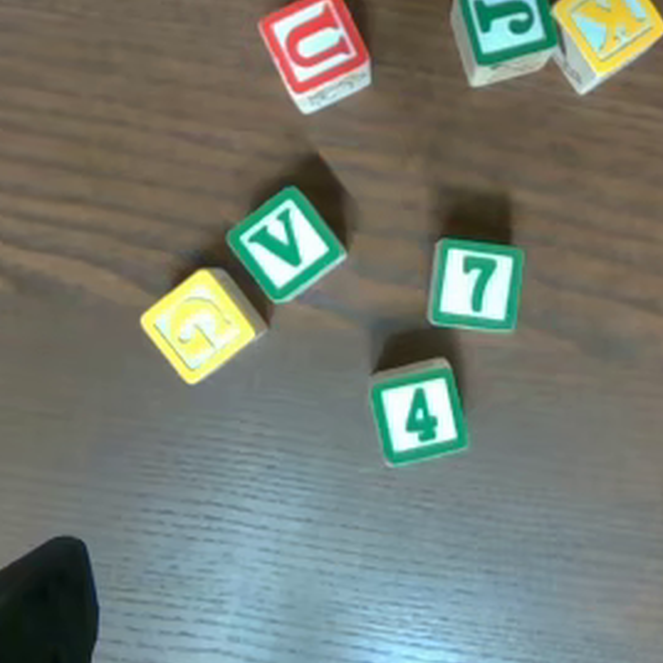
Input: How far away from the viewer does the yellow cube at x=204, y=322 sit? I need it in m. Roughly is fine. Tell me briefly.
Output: From where the picture was taken, the yellow cube at x=204, y=322 is about 0.28 m away.
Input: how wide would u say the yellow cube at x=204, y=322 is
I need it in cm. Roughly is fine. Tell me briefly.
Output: From the image, the width of the yellow cube at x=204, y=322 is estimated at 3 cm.
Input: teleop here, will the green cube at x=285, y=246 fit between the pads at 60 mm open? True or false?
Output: True
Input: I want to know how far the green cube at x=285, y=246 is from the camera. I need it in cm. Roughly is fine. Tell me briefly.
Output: The green cube at x=285, y=246 sits 28 cm from the camera.
